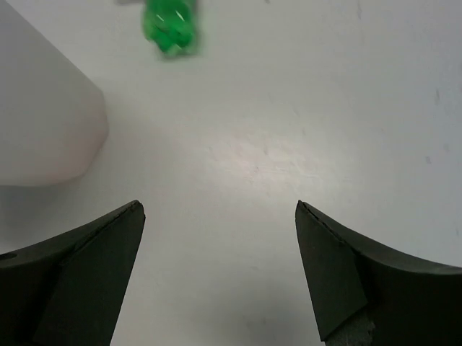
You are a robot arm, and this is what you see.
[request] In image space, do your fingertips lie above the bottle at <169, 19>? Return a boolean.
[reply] false
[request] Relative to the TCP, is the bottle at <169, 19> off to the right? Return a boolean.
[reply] false
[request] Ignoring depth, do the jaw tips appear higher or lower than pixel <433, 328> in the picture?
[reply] higher
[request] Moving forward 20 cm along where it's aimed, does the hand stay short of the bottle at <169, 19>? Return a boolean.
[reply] true
